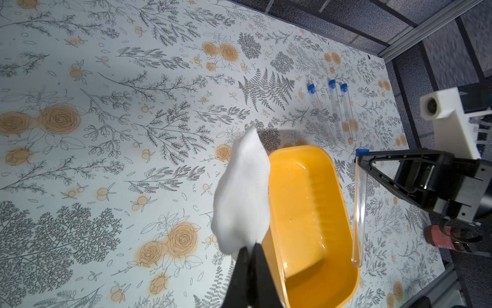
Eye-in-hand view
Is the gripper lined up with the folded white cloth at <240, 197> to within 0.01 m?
no
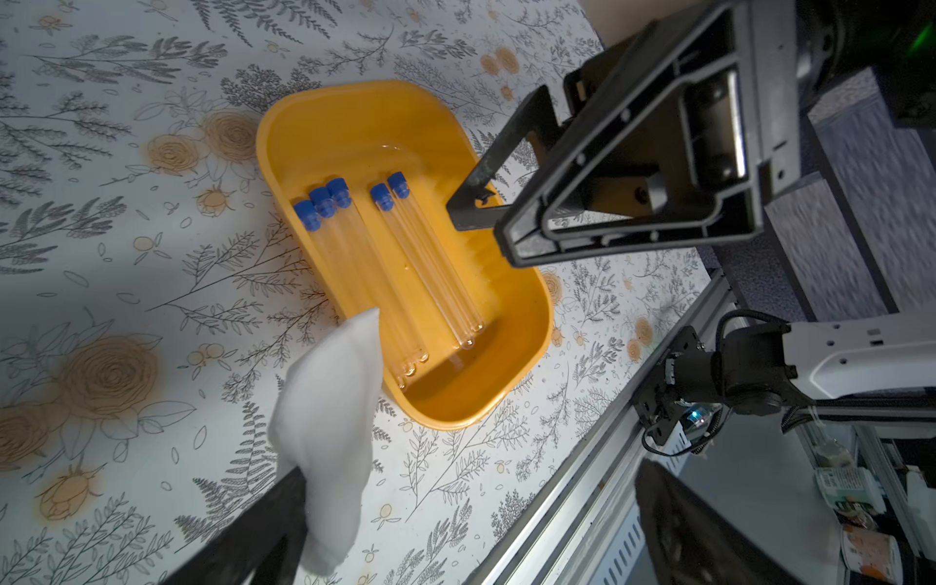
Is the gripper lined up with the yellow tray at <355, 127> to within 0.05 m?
no
